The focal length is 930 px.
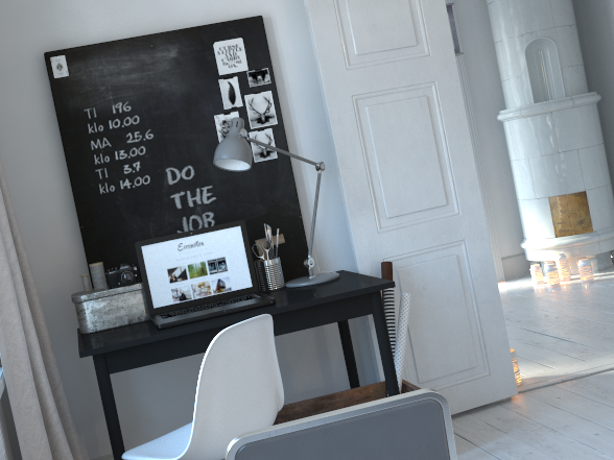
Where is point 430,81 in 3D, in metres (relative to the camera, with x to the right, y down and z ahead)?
(0.54, -0.66, 4.16)

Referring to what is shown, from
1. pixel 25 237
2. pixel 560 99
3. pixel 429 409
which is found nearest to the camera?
pixel 429 409

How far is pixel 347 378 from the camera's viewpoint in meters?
4.19

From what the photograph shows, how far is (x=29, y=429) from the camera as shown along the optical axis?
307 centimetres

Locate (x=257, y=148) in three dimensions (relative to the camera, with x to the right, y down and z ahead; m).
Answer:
(-0.22, -0.35, 4.01)

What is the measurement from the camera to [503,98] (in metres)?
7.50

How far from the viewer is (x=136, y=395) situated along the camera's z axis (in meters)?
3.95

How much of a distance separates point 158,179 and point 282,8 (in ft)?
3.09

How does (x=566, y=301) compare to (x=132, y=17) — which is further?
(x=566, y=301)

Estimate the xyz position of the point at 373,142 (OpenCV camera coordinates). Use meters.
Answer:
(0.28, -0.38, 4.04)

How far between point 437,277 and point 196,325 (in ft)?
4.39

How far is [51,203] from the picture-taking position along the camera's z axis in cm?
385

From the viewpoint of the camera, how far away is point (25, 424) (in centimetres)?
306

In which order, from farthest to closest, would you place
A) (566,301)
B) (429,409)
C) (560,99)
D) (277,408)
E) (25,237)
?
(560,99), (566,301), (25,237), (277,408), (429,409)

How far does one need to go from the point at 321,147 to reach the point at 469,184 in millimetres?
688

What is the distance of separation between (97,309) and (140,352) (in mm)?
397

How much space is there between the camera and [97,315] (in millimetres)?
3543

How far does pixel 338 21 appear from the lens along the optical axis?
13.1 feet

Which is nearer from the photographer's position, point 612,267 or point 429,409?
point 429,409

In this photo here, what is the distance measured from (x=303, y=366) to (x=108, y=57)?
159 centimetres

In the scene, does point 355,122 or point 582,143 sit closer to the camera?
point 355,122

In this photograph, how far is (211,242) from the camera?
11.9ft

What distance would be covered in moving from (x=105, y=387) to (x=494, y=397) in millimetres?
1888
